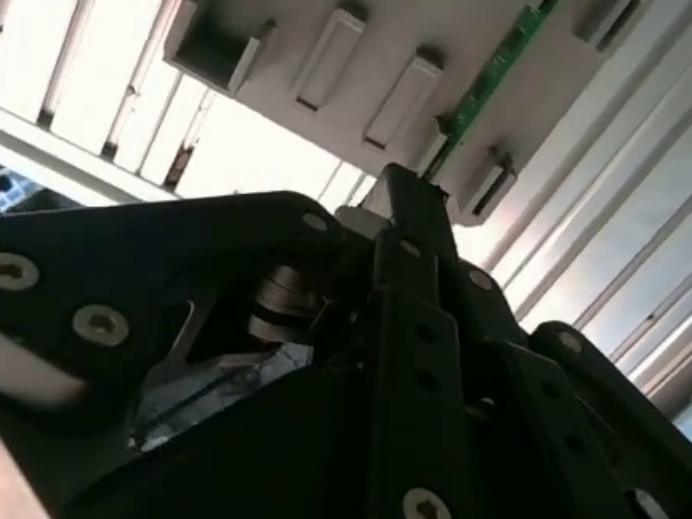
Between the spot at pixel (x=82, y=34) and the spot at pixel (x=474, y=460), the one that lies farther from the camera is the spot at pixel (x=82, y=34).
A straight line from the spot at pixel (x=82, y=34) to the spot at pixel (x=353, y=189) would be 174 millimetres long.
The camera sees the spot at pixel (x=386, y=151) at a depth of 351 millimetres.
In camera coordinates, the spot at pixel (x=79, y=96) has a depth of 363 millimetres.
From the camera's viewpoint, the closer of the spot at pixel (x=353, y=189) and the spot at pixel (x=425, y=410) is the spot at pixel (x=425, y=410).
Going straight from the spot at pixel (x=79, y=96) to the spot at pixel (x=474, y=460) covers 344 millimetres.
